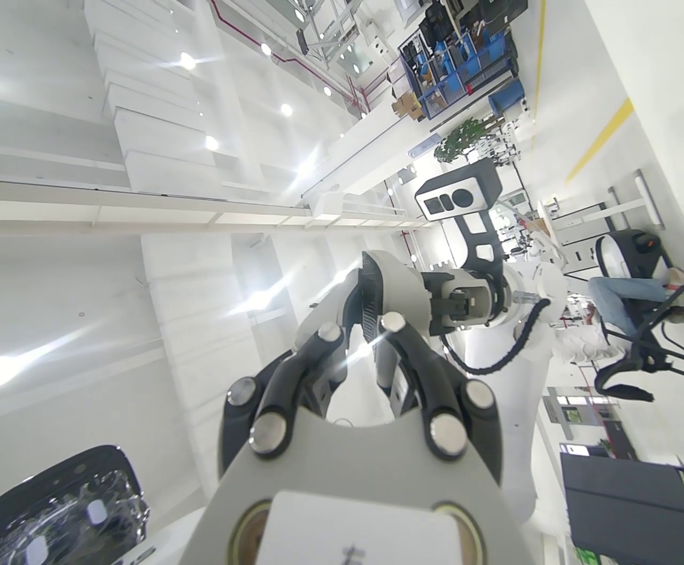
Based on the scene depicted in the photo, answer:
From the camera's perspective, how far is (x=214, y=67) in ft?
14.298

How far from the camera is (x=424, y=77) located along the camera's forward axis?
14.497ft

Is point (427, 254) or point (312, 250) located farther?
point (427, 254)

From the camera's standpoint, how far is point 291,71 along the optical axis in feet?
18.846

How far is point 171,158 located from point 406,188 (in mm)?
5842

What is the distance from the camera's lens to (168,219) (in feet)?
12.077

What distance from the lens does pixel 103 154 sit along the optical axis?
3.250 metres

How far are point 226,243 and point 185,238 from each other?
2.128 feet

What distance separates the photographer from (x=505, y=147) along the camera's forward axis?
5.709 metres

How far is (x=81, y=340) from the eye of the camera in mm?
3144

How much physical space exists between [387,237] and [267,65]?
528.6 cm

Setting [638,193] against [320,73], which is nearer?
[638,193]

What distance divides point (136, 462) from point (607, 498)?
6.428m

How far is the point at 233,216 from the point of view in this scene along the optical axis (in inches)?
166.19

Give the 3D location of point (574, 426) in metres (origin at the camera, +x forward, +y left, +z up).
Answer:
(4.868, -4.322, -3.315)

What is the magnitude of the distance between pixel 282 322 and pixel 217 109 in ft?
14.080

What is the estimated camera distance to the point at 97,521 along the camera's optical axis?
0.338 m

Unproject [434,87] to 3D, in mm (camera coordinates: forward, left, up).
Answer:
(4349, -1318, 3231)

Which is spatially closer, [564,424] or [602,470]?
[602,470]

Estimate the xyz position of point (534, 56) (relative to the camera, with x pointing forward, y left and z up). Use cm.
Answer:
(311.3, -224.8, 271.4)

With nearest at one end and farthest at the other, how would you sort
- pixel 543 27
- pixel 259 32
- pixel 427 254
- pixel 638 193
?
pixel 638 193
pixel 543 27
pixel 259 32
pixel 427 254

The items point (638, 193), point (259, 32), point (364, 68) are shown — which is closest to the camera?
point (638, 193)

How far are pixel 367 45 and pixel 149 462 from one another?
8.136 meters
